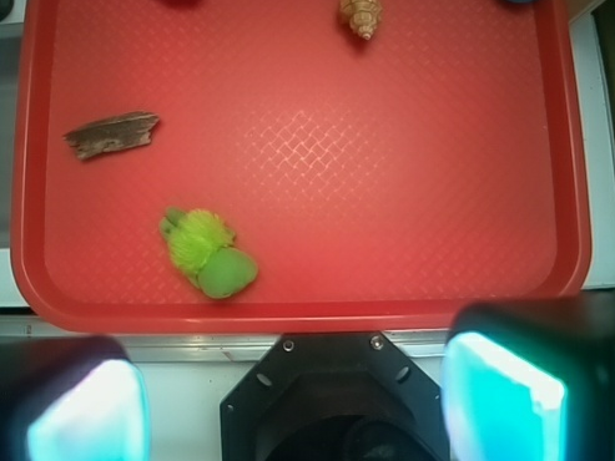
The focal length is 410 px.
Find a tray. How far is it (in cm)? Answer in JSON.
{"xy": [396, 175], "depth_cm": 31.3}
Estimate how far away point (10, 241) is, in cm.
29.3
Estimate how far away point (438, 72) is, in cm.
32.0
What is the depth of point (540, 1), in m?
0.319
